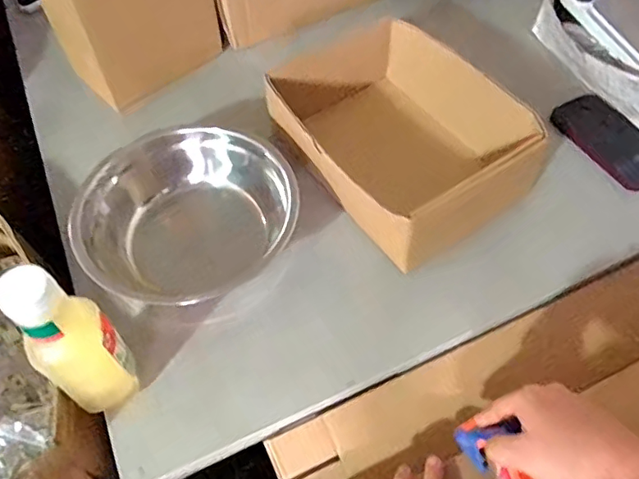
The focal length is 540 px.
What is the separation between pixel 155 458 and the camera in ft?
1.725

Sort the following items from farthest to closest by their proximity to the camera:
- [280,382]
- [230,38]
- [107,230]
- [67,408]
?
[230,38] > [280,382] > [107,230] > [67,408]

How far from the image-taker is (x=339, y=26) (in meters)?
0.945

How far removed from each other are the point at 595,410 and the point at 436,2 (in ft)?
2.330

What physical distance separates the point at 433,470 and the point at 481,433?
70 millimetres

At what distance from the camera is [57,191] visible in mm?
723

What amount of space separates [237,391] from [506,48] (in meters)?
0.678

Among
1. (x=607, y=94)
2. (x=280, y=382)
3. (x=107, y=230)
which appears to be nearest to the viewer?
(x=107, y=230)

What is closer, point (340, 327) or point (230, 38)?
point (340, 327)

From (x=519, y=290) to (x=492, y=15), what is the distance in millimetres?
472

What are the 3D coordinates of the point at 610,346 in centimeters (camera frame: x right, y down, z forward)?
(33.3, 12.2, 62.5)

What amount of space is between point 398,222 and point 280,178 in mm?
170

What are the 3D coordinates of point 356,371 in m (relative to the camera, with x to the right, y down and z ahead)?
(0.047, 0.169, 0.697)

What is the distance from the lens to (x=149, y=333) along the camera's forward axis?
595 millimetres

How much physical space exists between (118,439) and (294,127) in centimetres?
39.1

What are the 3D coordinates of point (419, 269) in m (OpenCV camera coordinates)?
(0.129, 0.039, 0.704)

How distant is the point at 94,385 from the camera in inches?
19.79

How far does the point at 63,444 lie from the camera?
50.8 cm

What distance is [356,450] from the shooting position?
0.573 metres

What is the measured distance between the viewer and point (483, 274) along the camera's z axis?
68.5cm

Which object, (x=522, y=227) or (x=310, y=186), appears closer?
(x=522, y=227)

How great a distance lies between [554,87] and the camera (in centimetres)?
87.1

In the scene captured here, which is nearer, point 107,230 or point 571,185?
point 107,230
